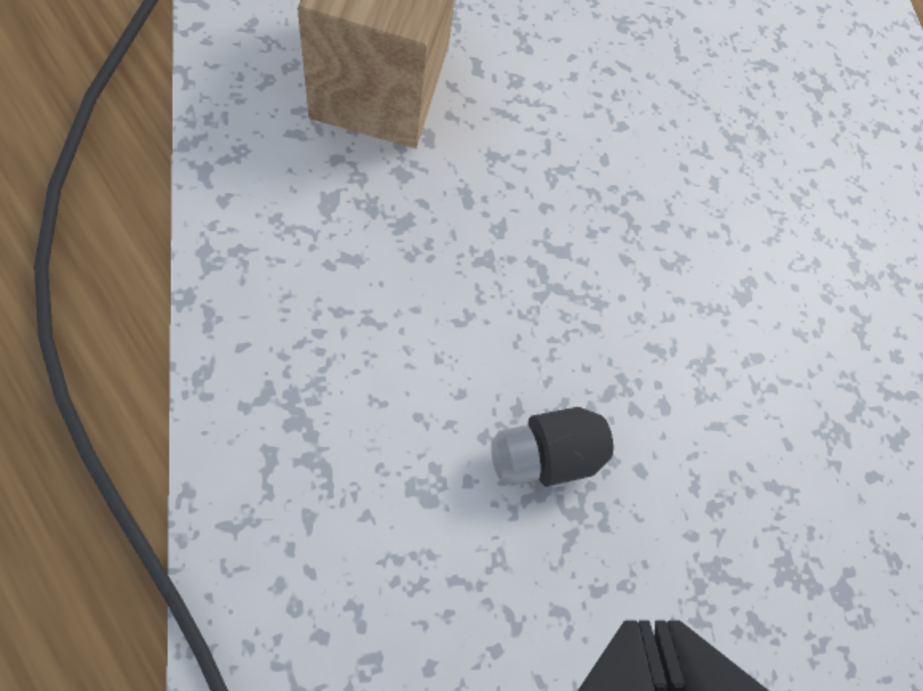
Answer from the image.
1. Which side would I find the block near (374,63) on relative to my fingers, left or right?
Left!
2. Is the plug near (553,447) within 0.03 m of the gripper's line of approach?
yes
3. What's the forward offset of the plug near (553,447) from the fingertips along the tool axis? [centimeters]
9.7 cm more.
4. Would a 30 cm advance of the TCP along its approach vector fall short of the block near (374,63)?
no
